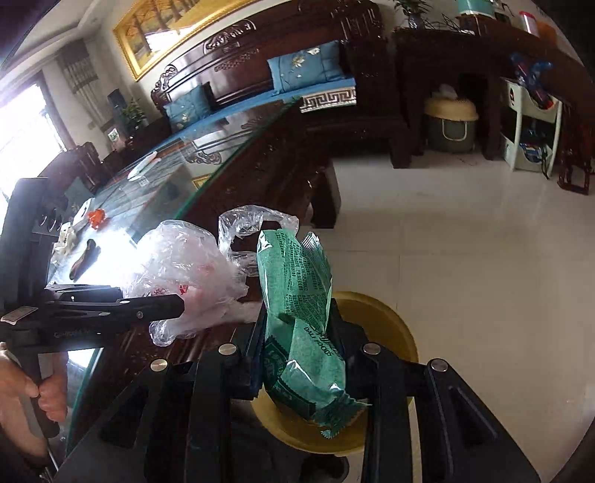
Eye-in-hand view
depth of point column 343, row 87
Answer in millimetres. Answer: Estimated at 859 millimetres.
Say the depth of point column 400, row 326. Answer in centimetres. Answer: Roughly 32.1 centimetres from the viewpoint.
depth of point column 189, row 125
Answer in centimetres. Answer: It's about 162.2 centimetres away.
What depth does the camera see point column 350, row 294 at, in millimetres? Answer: Point column 350, row 294 sits about 390 millimetres away.
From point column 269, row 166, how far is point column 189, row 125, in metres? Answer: 1.707 metres or so.
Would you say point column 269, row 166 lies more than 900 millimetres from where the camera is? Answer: No.
